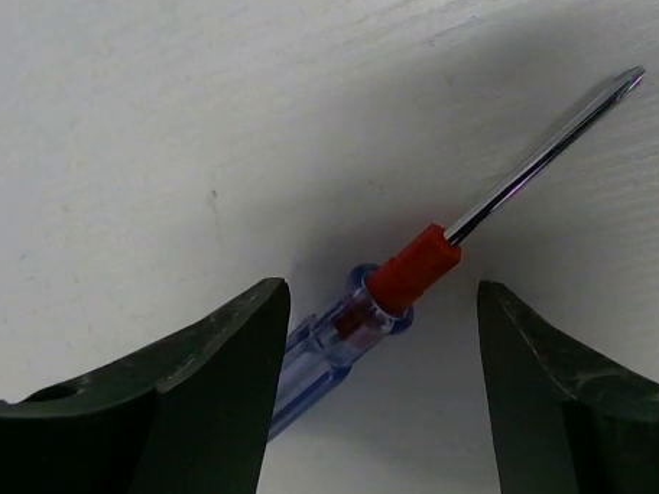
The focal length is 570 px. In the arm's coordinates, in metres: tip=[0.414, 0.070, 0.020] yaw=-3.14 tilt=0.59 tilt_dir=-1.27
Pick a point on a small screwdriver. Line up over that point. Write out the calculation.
Small screwdriver: pixel (415, 266)
Where the gripper would land: (380, 294)
Error right in the image ≈ 0.011 m
Error up in the image ≈ 0.011 m
Image right, in the arm's axes = (cos(yaw), sin(yaw)) = (cos(-3.14), sin(-3.14)) = (-1.000, -0.002)
Image up, in the arm's axes = (-sin(yaw), cos(yaw)) = (0.002, -1.000)
Move = error right × image right + error up × image up = 0.011 × (-1.000, -0.002) + 0.011 × (0.002, -1.000) = (-0.011, -0.011) m
Target = tip + move = (0.414, 0.070) + (-0.011, -0.011) = (0.403, 0.059) m
Distance to move = √((-0.011)² + (-0.011)²) = 0.016 m
Lined up before moving (within 0.02 m)? 0.016 < 0.02, so yes
